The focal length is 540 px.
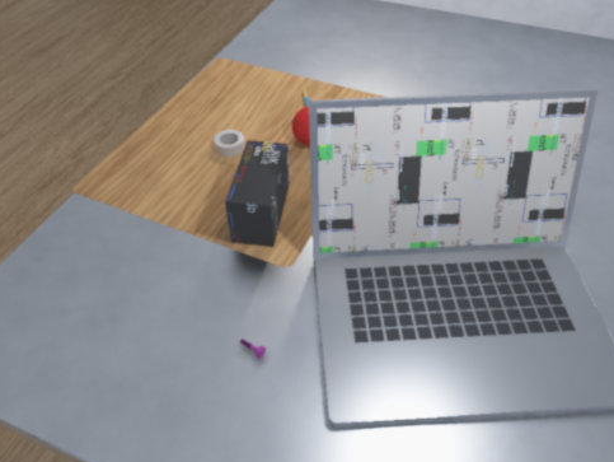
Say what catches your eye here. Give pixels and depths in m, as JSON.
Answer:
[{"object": "laptop", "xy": [455, 260], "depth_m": 0.720}, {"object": "box", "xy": [258, 194], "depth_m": 0.710}]

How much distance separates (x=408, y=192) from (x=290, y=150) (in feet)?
0.908

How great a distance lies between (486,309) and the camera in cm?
66.5

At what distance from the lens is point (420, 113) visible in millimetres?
643

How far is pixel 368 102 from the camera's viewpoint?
634mm

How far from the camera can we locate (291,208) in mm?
806

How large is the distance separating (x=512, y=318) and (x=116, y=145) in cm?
196.3

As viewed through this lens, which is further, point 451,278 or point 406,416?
point 451,278

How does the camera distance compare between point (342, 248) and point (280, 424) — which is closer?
point (280, 424)

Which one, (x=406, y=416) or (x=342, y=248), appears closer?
(x=406, y=416)

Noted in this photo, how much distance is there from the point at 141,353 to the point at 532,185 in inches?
20.75

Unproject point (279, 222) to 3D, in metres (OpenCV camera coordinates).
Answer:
(-0.039, -0.013, 0.773)

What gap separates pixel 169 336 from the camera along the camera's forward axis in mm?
656

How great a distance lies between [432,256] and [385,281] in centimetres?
8.0

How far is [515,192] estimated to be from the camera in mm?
695

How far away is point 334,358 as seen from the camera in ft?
2.037

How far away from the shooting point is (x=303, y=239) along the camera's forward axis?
76.2cm

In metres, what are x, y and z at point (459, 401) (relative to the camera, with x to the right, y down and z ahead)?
(0.165, 0.184, 0.584)
